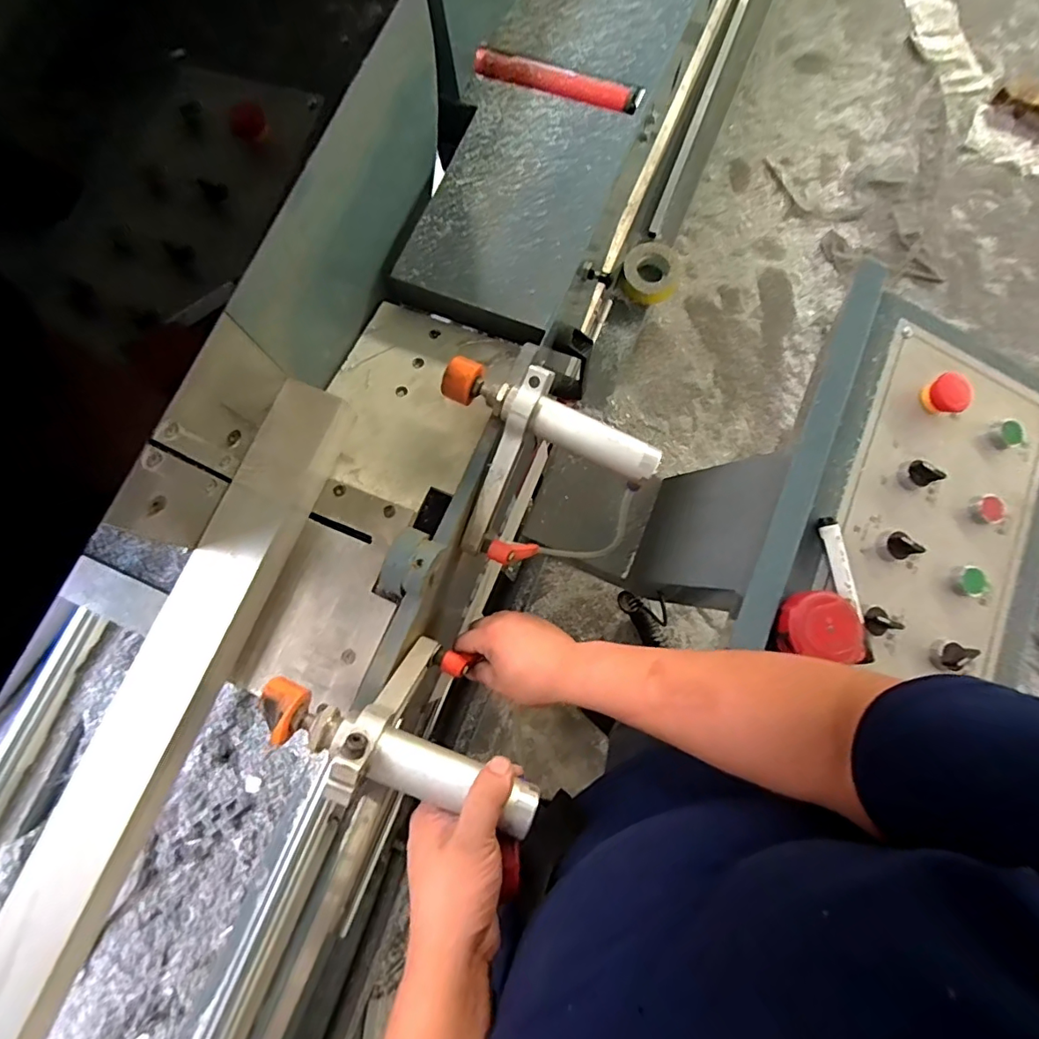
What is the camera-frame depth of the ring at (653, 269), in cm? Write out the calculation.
Edge pixels: (649, 241), (649, 306)
Real size across the view ≈ 15.8 cm
Size in the image = 306 - 241 = 65 px
Focal length ≈ 540 px
Distance from the camera = focal length × real size / size in the image = 540 × 15.8 / 65 = 131.3 cm
